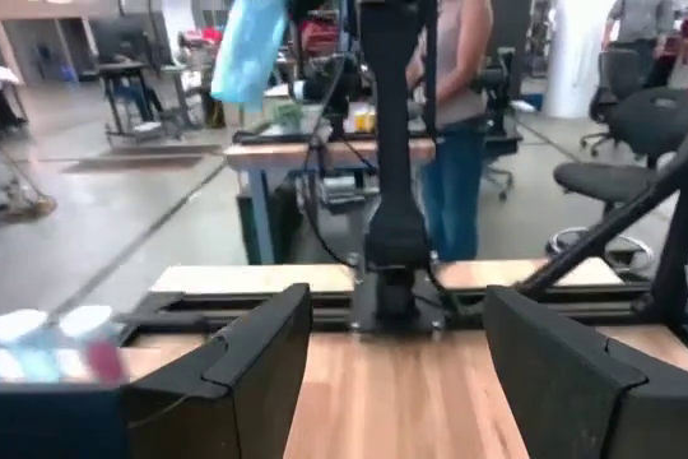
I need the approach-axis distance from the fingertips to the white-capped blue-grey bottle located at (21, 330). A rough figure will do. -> 0.13 metres
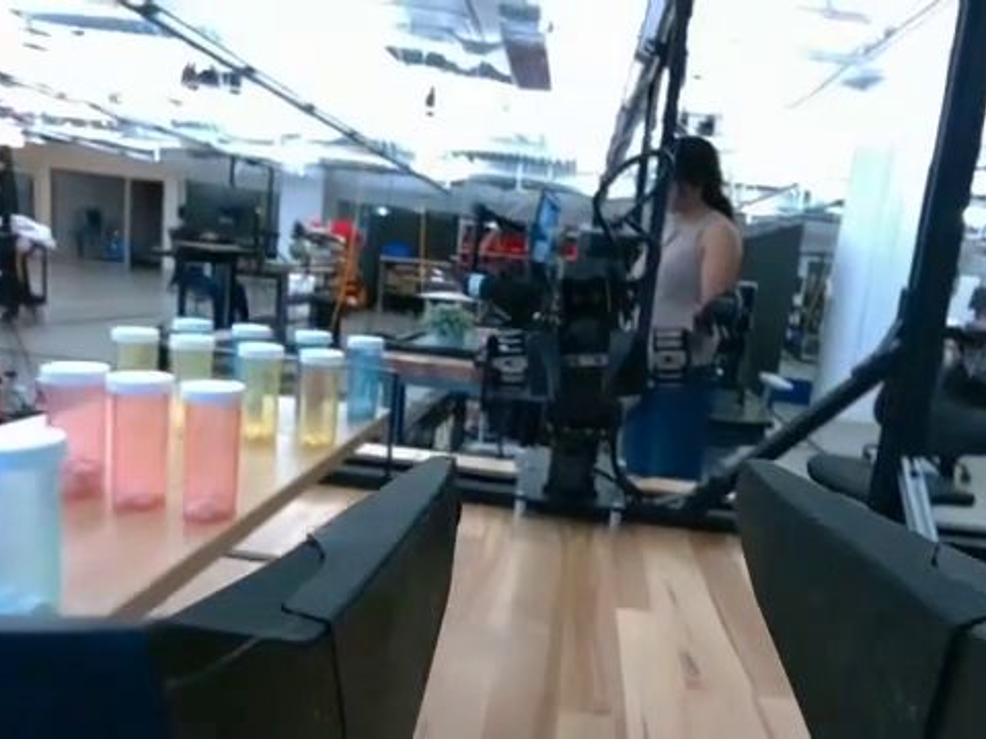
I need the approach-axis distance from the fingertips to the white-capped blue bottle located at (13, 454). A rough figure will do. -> 0.07 metres
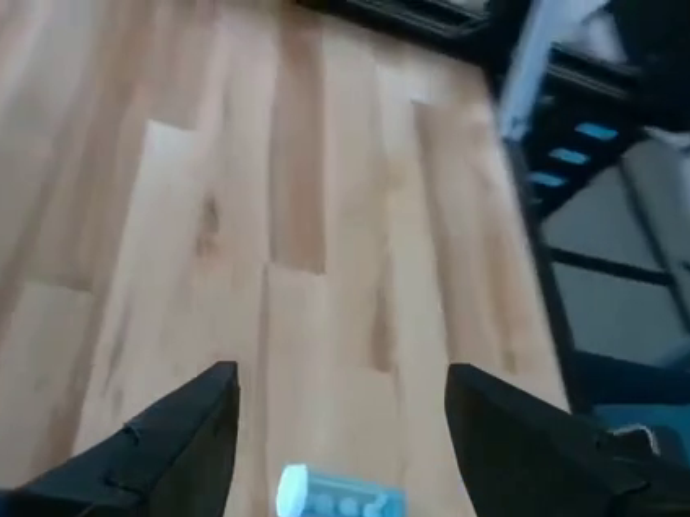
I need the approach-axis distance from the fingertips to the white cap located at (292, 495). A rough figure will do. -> 0.12 metres
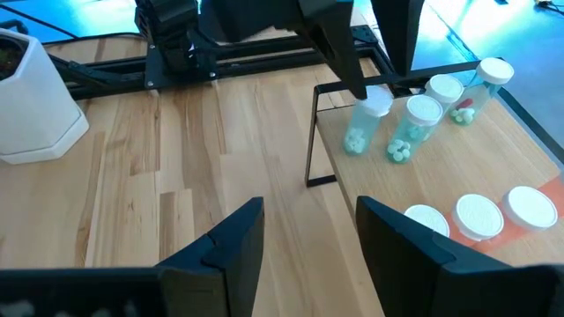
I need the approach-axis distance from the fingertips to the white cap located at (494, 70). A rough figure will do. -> 0.16 metres
